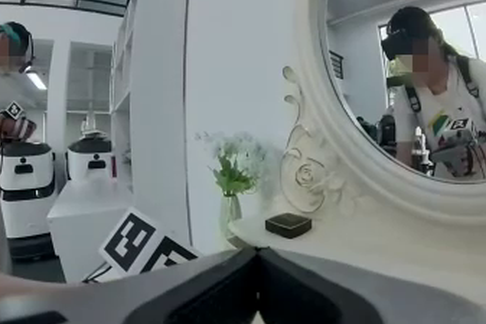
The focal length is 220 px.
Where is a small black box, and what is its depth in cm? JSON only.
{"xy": [289, 226], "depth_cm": 35.4}
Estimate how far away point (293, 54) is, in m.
0.430
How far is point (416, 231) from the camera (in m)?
0.272
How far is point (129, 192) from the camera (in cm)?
105.3
